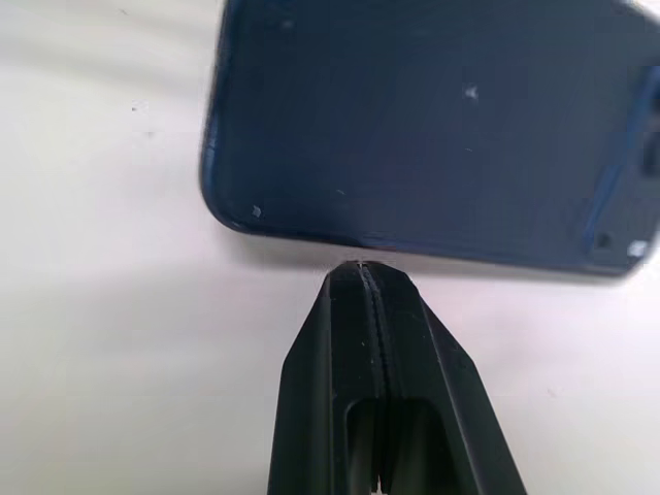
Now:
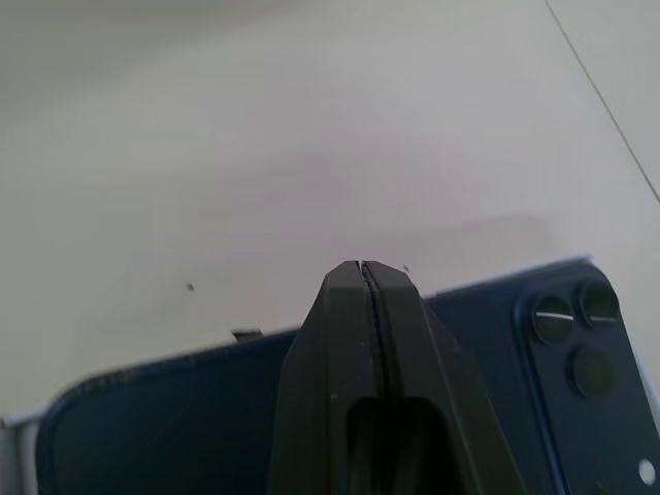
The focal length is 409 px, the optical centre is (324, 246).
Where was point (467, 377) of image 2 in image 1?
on the gripper
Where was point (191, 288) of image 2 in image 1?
out of view
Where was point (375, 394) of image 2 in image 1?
on the gripper
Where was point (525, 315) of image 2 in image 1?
out of view
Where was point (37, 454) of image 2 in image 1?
on the gripper
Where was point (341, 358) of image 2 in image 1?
on the gripper
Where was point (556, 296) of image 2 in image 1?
out of view
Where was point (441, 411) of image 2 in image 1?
on the gripper
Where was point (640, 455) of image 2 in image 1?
out of view
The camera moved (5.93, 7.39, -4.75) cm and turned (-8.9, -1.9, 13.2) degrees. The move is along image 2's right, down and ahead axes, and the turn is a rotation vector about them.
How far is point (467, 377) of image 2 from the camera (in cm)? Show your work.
Match in image 1: it moves with the camera, so can't triangulate
Estimated depth ≈ 6.4 cm
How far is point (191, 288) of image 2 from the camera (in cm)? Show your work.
Match in image 1: out of view, so can't triangulate
Estimated depth ≈ 13.6 cm
